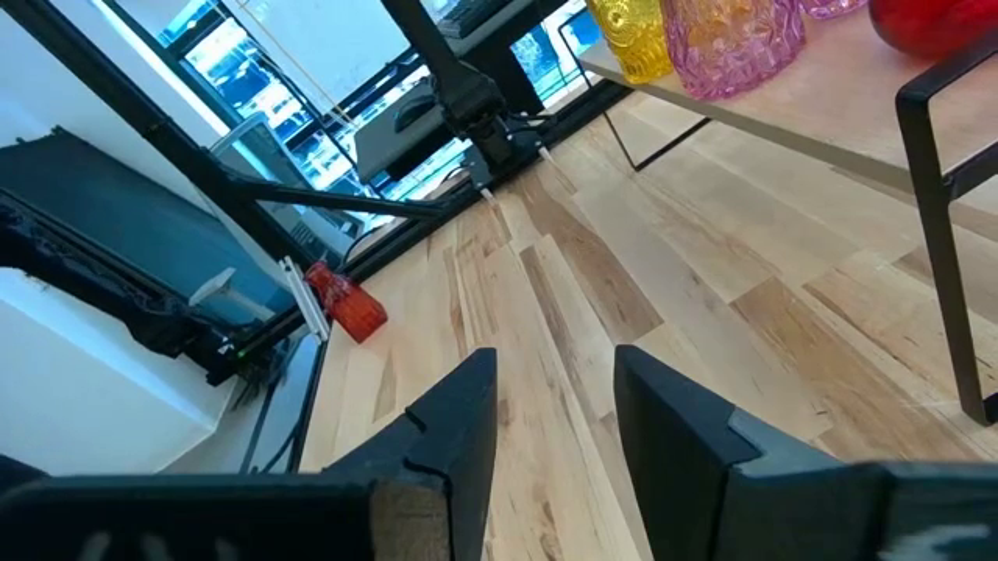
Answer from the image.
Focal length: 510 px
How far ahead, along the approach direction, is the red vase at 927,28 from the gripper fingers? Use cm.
Approximately 12.3 cm
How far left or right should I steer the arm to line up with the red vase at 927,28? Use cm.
15.2 cm right
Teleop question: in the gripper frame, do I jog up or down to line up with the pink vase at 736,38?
Up
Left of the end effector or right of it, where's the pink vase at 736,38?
Right
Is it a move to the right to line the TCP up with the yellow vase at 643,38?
Yep
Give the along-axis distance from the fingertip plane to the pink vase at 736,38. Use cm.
Approximately 19.7 cm
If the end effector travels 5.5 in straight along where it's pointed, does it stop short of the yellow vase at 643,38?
Yep
